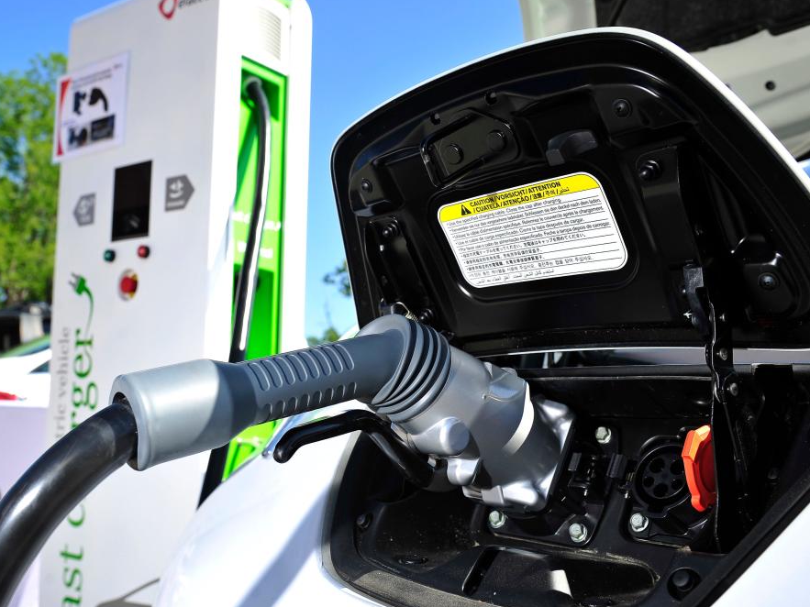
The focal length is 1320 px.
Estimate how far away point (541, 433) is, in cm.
112.2
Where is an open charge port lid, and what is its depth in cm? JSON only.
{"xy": [592, 206], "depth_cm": 105.6}
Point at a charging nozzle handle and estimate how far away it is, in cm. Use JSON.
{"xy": [281, 388], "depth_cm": 97.2}
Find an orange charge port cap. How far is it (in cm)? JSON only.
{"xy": [700, 467], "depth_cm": 102.3}
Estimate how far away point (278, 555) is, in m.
1.141
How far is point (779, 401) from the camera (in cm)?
105.2
